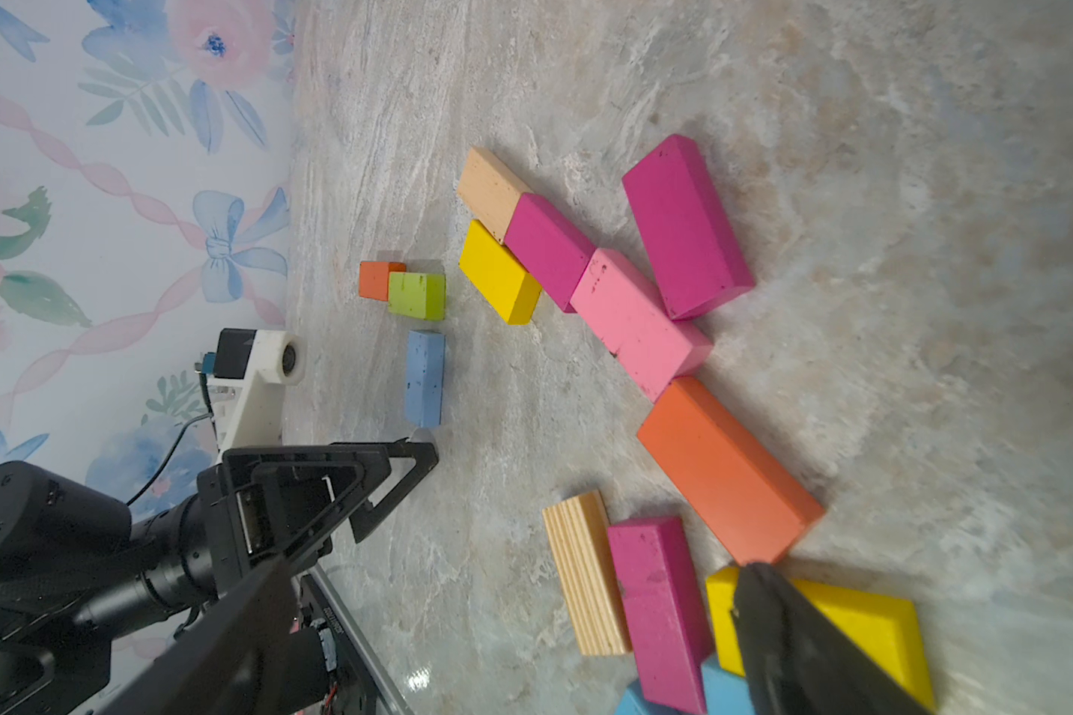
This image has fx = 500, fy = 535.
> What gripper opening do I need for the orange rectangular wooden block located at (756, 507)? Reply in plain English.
Edge to edge, the orange rectangular wooden block located at (756, 507) spans 3.2 centimetres.
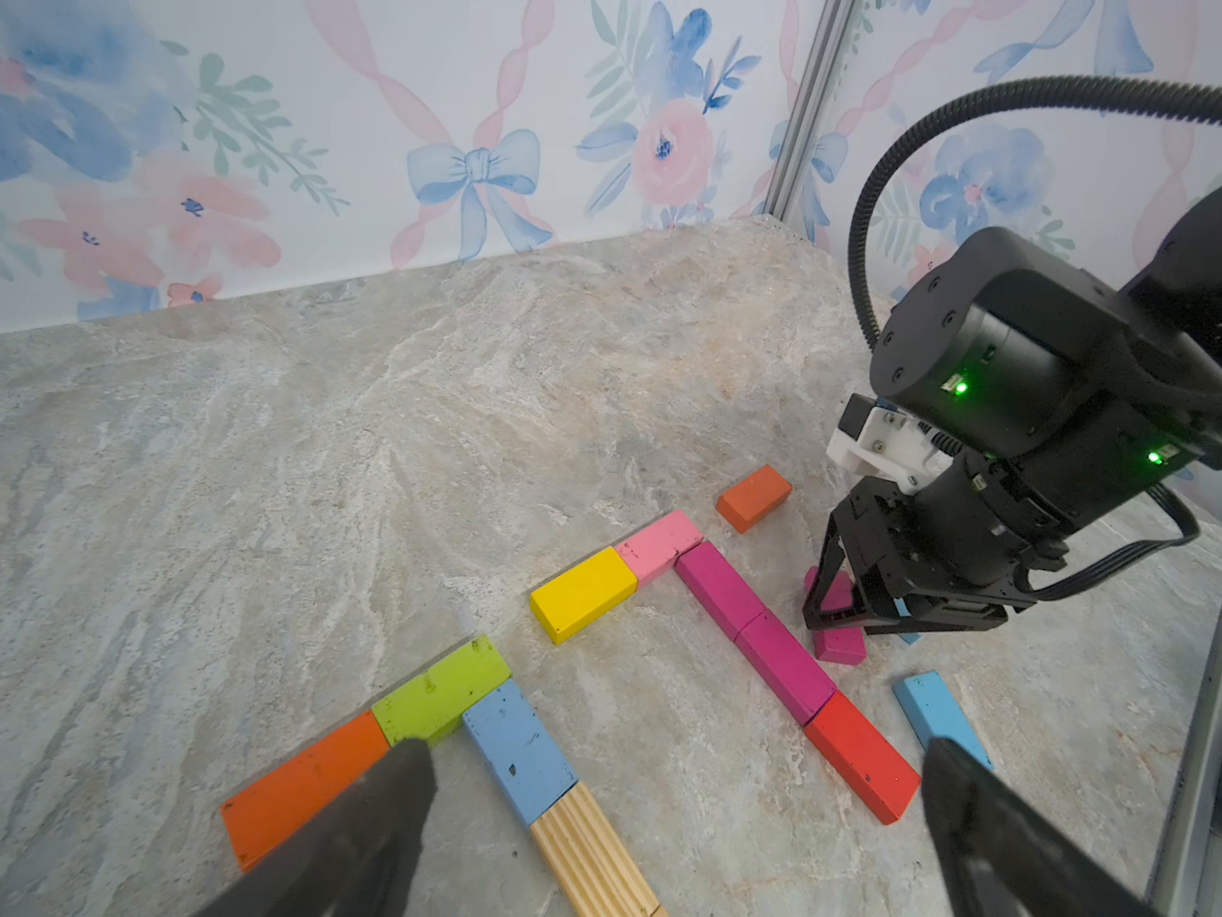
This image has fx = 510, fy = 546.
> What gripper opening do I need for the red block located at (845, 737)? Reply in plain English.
Edge to edge, the red block located at (845, 737) spans 3.2 centimetres.
